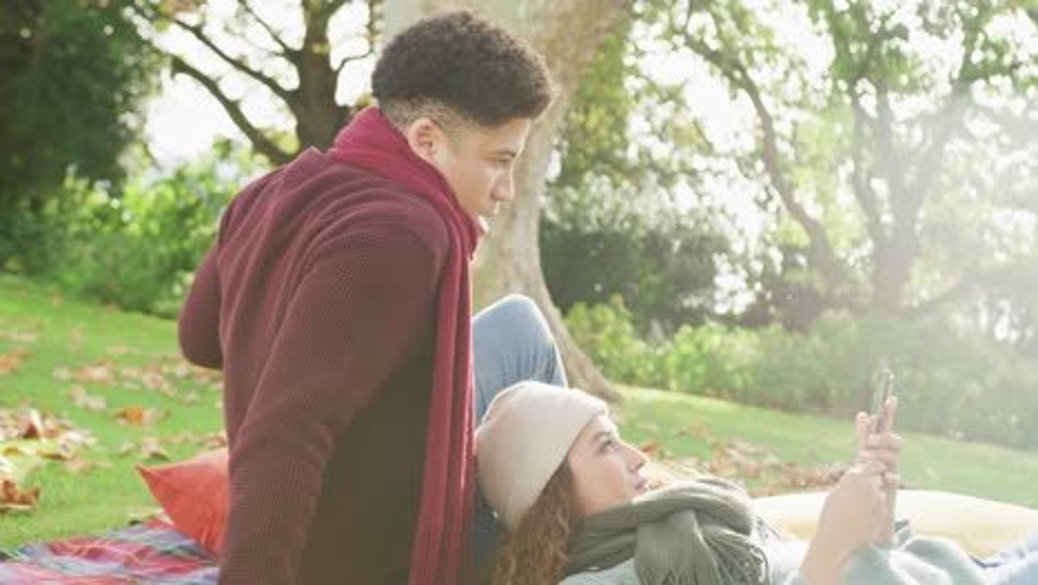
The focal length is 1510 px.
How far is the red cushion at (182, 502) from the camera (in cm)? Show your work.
Endpoints: (216, 448), (216, 556)
True span ≈ 29.2 cm
Apparent span = 556 - 448 = 108 px
Depth = focal length × true span / apparent span = 1510 × 29.2 / 108 = 408.3 cm
